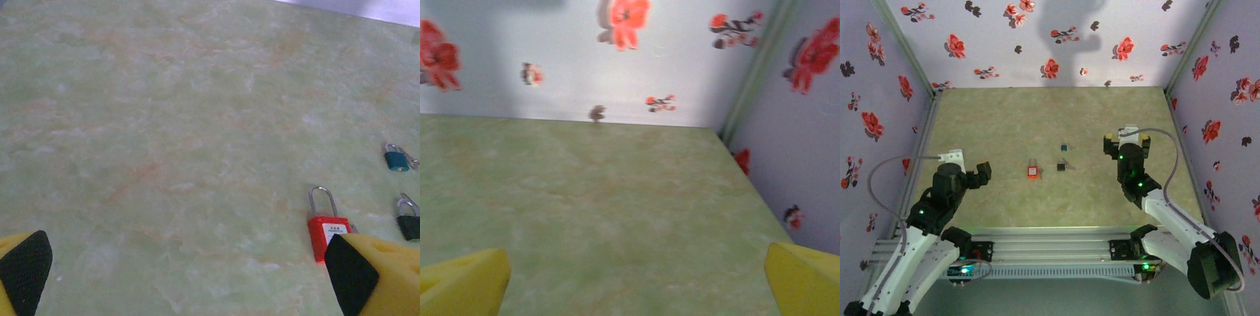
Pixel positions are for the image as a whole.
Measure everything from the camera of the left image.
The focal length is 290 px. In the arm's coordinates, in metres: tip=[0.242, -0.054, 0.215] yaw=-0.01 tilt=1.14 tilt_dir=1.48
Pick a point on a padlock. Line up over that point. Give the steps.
Padlock: at (326, 224)
Going straight down, the gripper lands at: (150, 302)
Error right in the image ≈ 0.180 m
Error up in the image ≈ 0.077 m
Image right, in the arm's axes = (cos(yaw), sin(yaw)) = (cos(-0.01), sin(-0.01)) = (1.000, -0.010)
Image up, in the arm's axes = (-sin(yaw), cos(yaw)) = (0.010, 1.000)
Move = error right × image right + error up × image up = 0.180 × (1.000, -0.010) + 0.077 × (0.010, 1.000) = (0.181, 0.075) m
Target = tip + move = (0.242, -0.054) + (0.181, 0.075) = (0.423, 0.021) m
Length of the move = √(0.181² + 0.075²) = 0.196 m
Already lined up (within 0.02 m)? 0.196 ≥ 0.02, so no
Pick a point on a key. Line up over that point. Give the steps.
Key: at (409, 225)
Going straight down, the gripper lands at: (150, 302)
Error right in the image ≈ 0.292 m
Error up in the image ≈ 0.087 m
Image right, in the arm's axes = (cos(yaw), sin(yaw)) = (cos(-0.01), sin(-0.01)) = (1.000, -0.010)
Image up, in the arm's axes = (-sin(yaw), cos(yaw)) = (0.010, 1.000)
Move = error right × image right + error up × image up = 0.292 × (1.000, -0.010) + 0.087 × (0.010, 1.000) = (0.293, 0.084) m
Target = tip + move = (0.242, -0.054) + (0.293, 0.084) = (0.535, 0.030) m
Length of the move = √(0.293² + 0.084²) = 0.305 m
Already lined up (within 0.02 m)? 0.305 ≥ 0.02, so no
